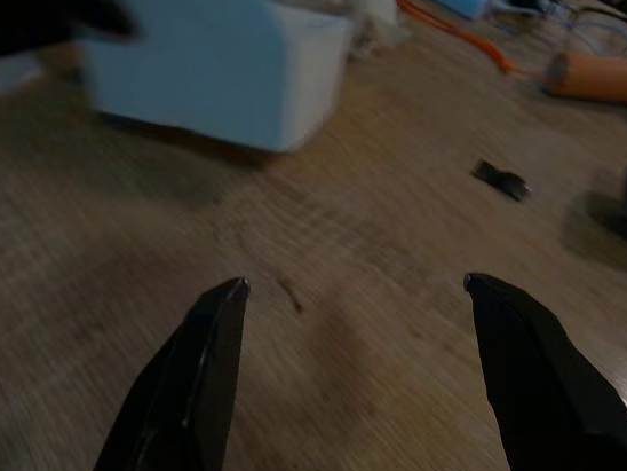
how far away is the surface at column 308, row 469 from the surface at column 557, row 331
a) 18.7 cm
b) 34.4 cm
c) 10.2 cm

c

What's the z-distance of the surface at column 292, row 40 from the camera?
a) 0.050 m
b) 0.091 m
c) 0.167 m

c

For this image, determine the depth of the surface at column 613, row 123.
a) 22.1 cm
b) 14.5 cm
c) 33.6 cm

c

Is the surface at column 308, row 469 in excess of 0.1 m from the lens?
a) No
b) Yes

b

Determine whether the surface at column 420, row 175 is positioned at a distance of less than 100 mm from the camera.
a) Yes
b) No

b

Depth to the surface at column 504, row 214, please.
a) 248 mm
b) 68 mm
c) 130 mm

a

